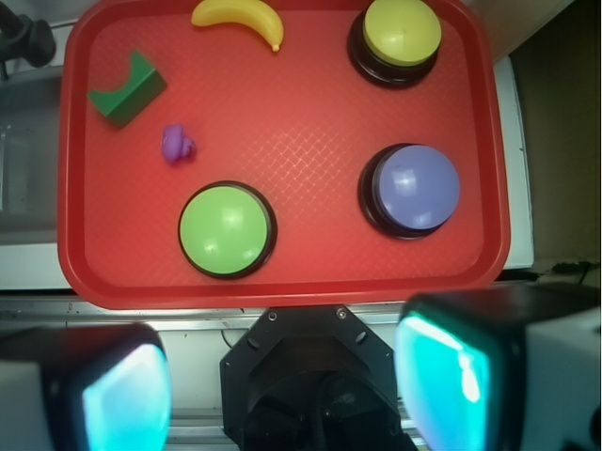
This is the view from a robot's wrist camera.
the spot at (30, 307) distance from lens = 27.3 cm
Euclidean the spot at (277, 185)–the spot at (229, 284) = 9.8 cm
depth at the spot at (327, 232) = 27.8 cm
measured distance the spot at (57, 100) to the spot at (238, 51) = 18.1 cm
